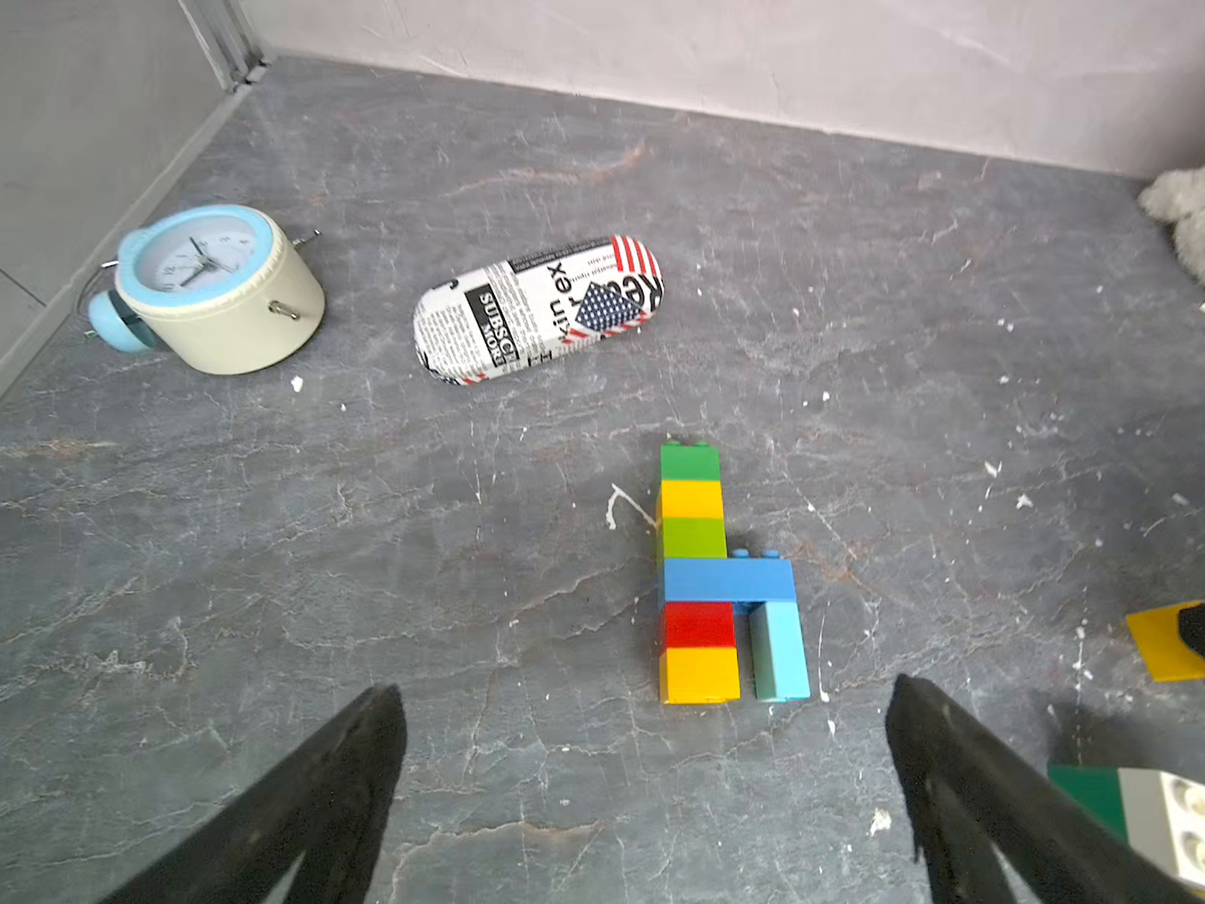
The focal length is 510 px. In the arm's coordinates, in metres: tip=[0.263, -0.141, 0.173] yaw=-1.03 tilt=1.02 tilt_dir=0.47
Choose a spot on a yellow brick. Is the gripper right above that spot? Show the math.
Yellow brick: pixel (696, 673)
Going straight down, the gripper lands at: (607, 745)
Error right in the picture ≈ 0.036 m
Error up in the picture ≈ 0.025 m
Picture right, in the arm's axes = (cos(yaw), sin(yaw)) = (cos(-1.03), sin(-1.03)) = (0.515, -0.857)
Picture up, in the arm's axes = (-sin(yaw), cos(yaw)) = (0.857, 0.515)
Move = error right × picture right + error up × picture up = 0.036 × (0.515, -0.857) + 0.025 × (0.857, 0.515) = (0.040, -0.018) m
Target = tip + move = (0.263, -0.141) + (0.040, -0.018) = (0.303, -0.159) m
Distance to move = √(0.040² + (-0.018)²) = 0.044 m
Lined up (within 0.02 m)? 0.044 ≥ 0.02, so no
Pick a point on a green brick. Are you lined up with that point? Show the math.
Green brick: pixel (685, 462)
Going straight down, the gripper lands at: (607, 745)
Error right in the picture ≈ 0.034 m
Error up in the picture ≈ 0.121 m
Picture right, in the arm's axes = (cos(yaw), sin(yaw)) = (cos(-1.03), sin(-1.03)) = (0.515, -0.857)
Picture up, in the arm's axes = (-sin(yaw), cos(yaw)) = (0.857, 0.515)
Move = error right × picture right + error up × picture up = 0.034 × (0.515, -0.857) + 0.121 × (0.857, 0.515) = (0.121, 0.033) m
Target = tip + move = (0.263, -0.141) + (0.121, 0.033) = (0.384, -0.108) m
Distance to move = √(0.121² + 0.033²) = 0.125 m
Lined up (within 0.02 m)? 0.125 ≥ 0.02, so no
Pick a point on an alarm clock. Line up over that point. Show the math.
Alarm clock: pixel (219, 293)
Going straight down, the gripper lands at: (607, 745)
Error right in the picture ≈ -0.214 m
Error up in the picture ≈ 0.190 m
Picture right, in the arm's axes = (cos(yaw), sin(yaw)) = (cos(-1.03), sin(-1.03)) = (0.515, -0.857)
Picture up, in the arm's axes = (-sin(yaw), cos(yaw)) = (0.857, 0.515)
Move = error right × picture right + error up × picture up = -0.214 × (0.515, -0.857) + 0.190 × (0.857, 0.515) = (0.053, 0.281) m
Target = tip + move = (0.263, -0.141) + (0.053, 0.281) = (0.316, 0.140) m
Distance to move = √(0.053² + 0.281²) = 0.286 m
Already lined up (within 0.02 m)? 0.286 ≥ 0.02, so no
